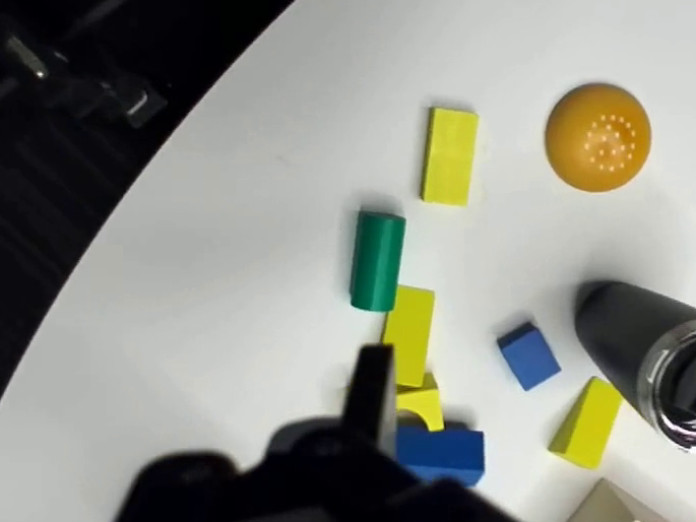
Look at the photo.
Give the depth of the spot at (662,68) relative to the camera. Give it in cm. Estimated at 49.2 cm.
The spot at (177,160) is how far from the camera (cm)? 49.4 cm from the camera.
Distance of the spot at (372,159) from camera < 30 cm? no
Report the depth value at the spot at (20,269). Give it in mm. 1178 mm, roughly.
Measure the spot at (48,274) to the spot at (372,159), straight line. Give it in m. It's about 0.829 m.
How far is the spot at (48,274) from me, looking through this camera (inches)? It's 46.6 in away.
